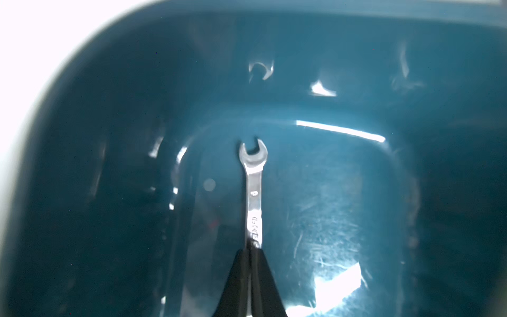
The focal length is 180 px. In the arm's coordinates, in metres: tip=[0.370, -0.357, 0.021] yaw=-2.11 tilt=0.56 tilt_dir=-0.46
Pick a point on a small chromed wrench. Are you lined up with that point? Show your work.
Small chromed wrench: pixel (254, 161)
Where the gripper would land: (251, 251)
Gap right in the image ≈ 0.002 m
Gap up in the image ≈ 0.048 m
Image right, in the arm's axes = (cos(yaw), sin(yaw)) = (cos(-2.11), sin(-2.11)) = (-0.513, -0.858)
Image up, in the arm's axes = (-sin(yaw), cos(yaw)) = (0.858, -0.513)
Move = gap right · image right + gap up · image up = 0.002 · (-0.513, -0.858) + 0.048 · (0.858, -0.513) = (0.040, -0.026) m
Goal = tip + move = (0.370, -0.357) + (0.040, -0.026) = (0.410, -0.383) m
Distance to move = √(0.040² + (-0.026)²) = 0.048 m
Lined up (within 0.02 m)? 0.048 ≥ 0.02, so no
